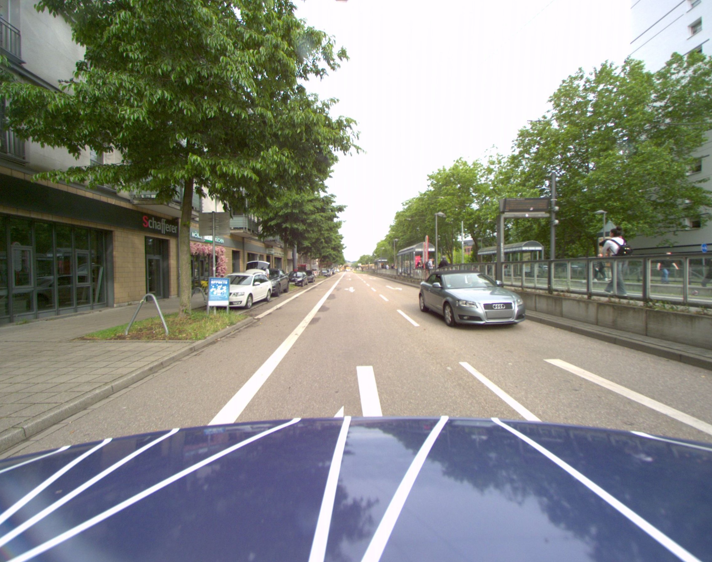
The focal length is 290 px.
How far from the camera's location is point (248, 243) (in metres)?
25.1

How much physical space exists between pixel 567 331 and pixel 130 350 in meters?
9.32

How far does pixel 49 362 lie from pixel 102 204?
7.67 meters

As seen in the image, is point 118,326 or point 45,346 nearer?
point 45,346

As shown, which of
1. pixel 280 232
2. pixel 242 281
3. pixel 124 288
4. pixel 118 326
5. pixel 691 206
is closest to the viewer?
pixel 118 326

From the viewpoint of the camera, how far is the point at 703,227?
28.7 metres

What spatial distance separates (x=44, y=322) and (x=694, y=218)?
48.9 meters

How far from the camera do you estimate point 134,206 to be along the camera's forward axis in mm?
11448

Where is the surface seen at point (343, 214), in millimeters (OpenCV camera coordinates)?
(-1137, -5546, 23760)

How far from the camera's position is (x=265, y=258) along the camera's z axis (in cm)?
3041

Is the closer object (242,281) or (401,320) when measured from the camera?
(401,320)

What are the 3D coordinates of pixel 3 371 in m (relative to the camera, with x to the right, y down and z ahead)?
(-5.79, 1.48, 4.58)

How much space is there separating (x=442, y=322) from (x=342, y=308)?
5.39m

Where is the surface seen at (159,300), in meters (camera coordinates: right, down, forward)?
(-9.71, 0.94, 13.87)

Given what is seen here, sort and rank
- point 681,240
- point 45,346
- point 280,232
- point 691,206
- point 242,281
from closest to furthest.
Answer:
point 45,346 → point 242,281 → point 280,232 → point 691,206 → point 681,240

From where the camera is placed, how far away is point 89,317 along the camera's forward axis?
9.55 m

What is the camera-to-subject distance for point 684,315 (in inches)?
188

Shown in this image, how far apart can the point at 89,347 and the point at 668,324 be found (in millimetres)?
10963

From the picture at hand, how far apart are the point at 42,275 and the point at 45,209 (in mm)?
9774

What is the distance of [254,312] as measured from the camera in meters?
11.9

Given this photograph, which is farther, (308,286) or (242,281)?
(308,286)

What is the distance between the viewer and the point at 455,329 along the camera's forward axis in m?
7.60

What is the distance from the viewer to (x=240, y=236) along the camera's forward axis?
909 inches
